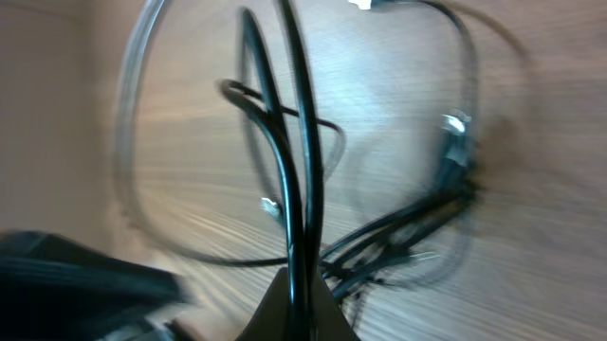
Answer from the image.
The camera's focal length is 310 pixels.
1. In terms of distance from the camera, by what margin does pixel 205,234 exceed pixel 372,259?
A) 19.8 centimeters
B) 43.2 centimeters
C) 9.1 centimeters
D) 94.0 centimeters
A)
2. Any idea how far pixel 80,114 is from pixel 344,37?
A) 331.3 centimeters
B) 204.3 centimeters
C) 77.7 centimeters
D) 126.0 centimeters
C)
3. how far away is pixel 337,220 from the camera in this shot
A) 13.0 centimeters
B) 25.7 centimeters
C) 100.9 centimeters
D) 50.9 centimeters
B)
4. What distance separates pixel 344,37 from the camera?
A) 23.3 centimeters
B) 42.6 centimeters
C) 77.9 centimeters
A)
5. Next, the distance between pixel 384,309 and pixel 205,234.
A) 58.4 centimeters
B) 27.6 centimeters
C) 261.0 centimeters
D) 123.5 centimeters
B)
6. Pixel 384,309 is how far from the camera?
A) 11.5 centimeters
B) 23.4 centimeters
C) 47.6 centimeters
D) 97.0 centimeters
B)
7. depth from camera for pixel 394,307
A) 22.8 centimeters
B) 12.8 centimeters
A)
